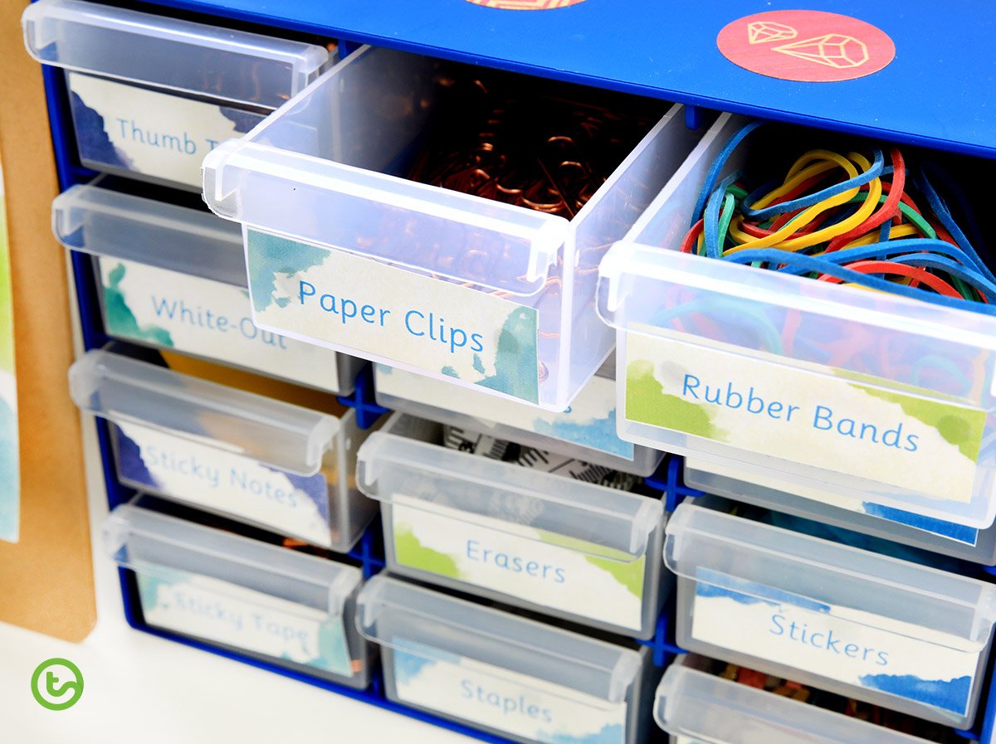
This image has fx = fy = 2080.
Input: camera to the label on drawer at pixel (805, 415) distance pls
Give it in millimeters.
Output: 552
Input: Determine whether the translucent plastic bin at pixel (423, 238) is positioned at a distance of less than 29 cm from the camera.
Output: No.
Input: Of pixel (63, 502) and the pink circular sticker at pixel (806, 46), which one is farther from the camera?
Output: pixel (63, 502)
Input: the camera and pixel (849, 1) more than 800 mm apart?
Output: No.
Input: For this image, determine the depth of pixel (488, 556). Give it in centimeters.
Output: 69.7
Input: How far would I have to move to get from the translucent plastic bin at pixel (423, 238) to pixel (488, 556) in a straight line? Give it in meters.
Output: 0.168
